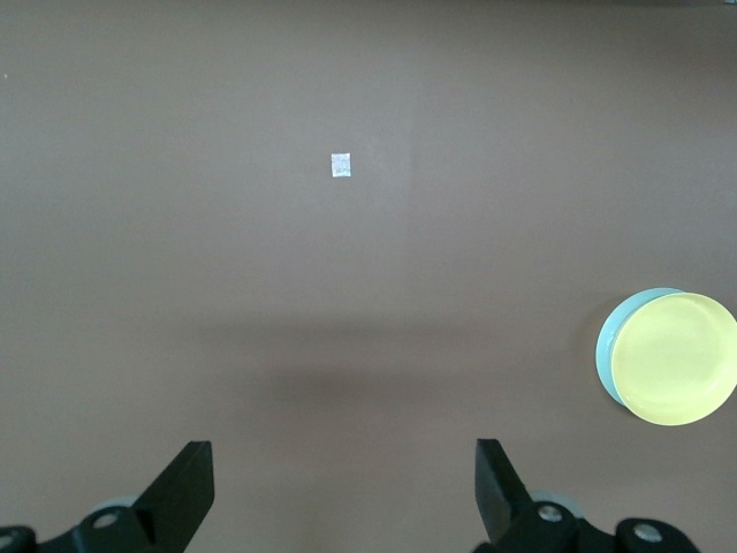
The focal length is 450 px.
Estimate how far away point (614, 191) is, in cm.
59.7
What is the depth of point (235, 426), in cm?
61.2
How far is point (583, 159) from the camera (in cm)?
59.0
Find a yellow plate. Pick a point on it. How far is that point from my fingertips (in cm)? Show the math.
Where the fingertips would meet: at (344, 450), depth ~ 16.4 cm
Yellow plate: at (674, 354), depth ~ 61.2 cm
Forward = object depth - fingertip depth = 61.2 - 16.4 = 44.8 cm
Right of the fingertips ~ 42.8 cm
Down from the fingertips ~ 3.8 cm
Straight-line distance = sqrt(forward**2 + right**2 + down**2) = sqrt(44.8**2 + 42.8**2 + 3.8**2) = 62.1 cm
